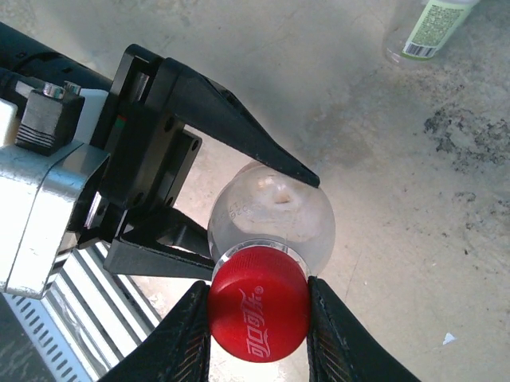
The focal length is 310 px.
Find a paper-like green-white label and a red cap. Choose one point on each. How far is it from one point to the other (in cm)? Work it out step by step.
Paper-like green-white label: pixel (441, 17), depth ≈ 26.2 cm
Red cap: pixel (259, 298), depth ≈ 8.4 cm
Gap across the image ≈ 23.5 cm
Depth gap = 26.2 − 8.4 = 17.8 cm
Distance = √(gap across the image² + depth gap²) = √(23.5² + 17.8²) = 29.5 cm
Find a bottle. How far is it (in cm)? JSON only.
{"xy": [272, 227], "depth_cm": 13.4}
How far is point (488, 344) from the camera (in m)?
0.317
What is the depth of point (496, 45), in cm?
34.8
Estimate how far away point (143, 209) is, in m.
0.170
